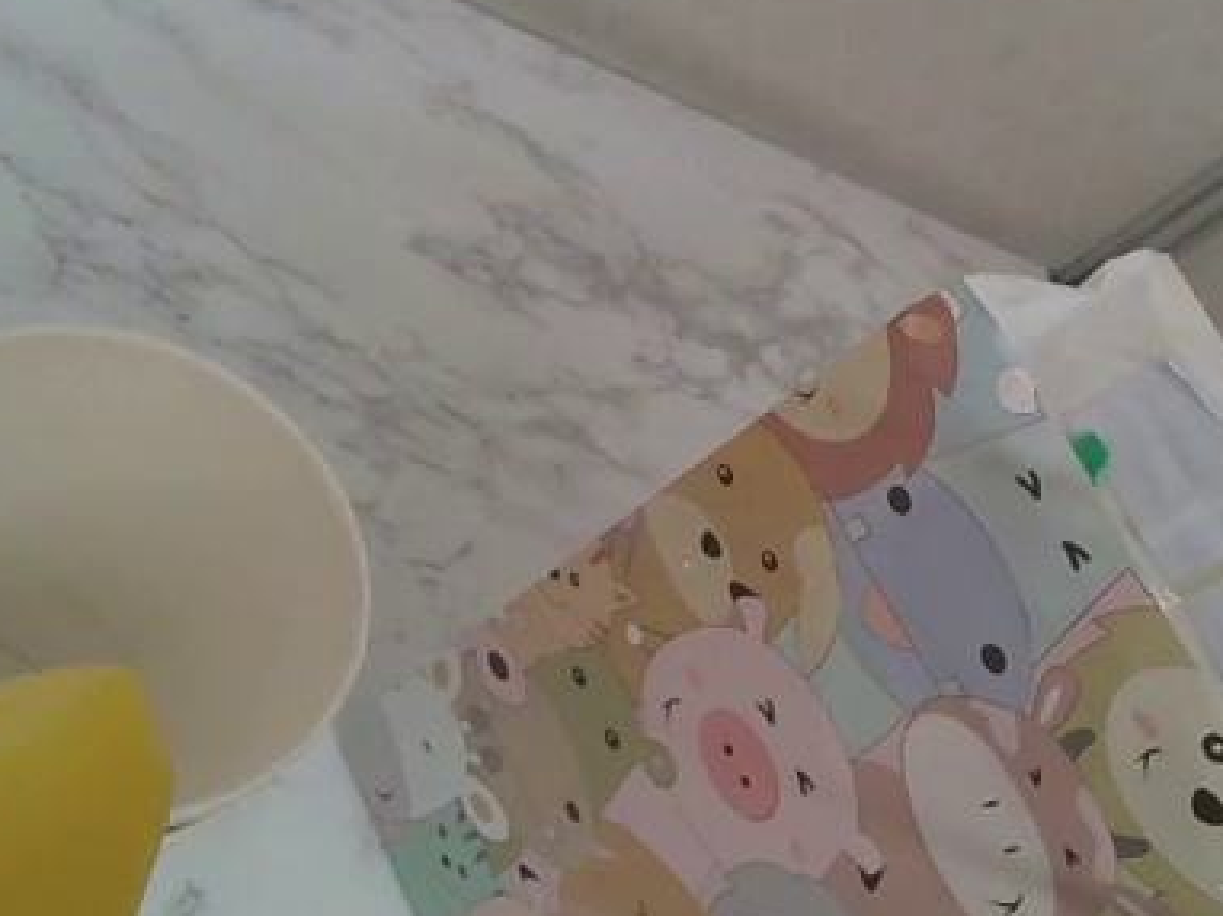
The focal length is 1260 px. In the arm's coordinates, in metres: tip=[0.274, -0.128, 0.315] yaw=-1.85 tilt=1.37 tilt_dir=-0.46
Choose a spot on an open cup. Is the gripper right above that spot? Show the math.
Open cup: at (65, 555)
Going straight down, the gripper lands: below the image
Offset right in the image: about -0.032 m
Offset up in the image: about 0.100 m
Image right, in the arm's axes = (cos(yaw), sin(yaw)) = (cos(-1.85), sin(-1.85)) = (-0.276, -0.961)
Image up, in the arm's axes = (-sin(yaw), cos(yaw)) = (0.961, -0.276)
Move = offset right * image right + offset up * image up = -0.032 * (-0.276, -0.961) + 0.100 * (0.961, -0.276) = (0.105, 0.003) m
Target = tip + move = (0.274, -0.128) + (0.105, 0.003) = (0.379, -0.125) m
Length of the move = sqrt(0.105^2 + 0.003^2) = 0.105 m
Lined up (within 0.02 m)? 0.105 >= 0.02, so no
